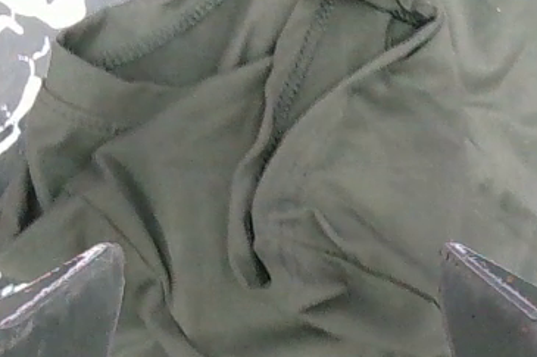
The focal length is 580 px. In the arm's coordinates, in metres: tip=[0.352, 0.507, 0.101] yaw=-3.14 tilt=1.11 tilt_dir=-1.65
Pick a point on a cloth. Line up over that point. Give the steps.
Cloth: at (375, 81)
Going straight down, the gripper lands at: (253, 276)
Gap right in the picture: about 0.048 m
Gap up in the picture: about 0.077 m
Picture right, in the arm's axes = (cos(yaw), sin(yaw)) = (cos(-3.14), sin(-3.14)) = (-1.000, -0.002)
Picture up, in the arm's axes = (-sin(yaw), cos(yaw)) = (0.002, -1.000)
Move = gap right * picture right + gap up * picture up = 0.048 * (-1.000, -0.002) + 0.077 * (0.002, -1.000) = (-0.048, -0.077) m
Target = tip + move = (0.352, 0.507) + (-0.048, -0.077) = (0.304, 0.430) m
Length of the move = sqrt((-0.048)^2 + (-0.077)^2) = 0.091 m
Lined up before the move (within 0.02 m)? 0.091 >= 0.02, so no
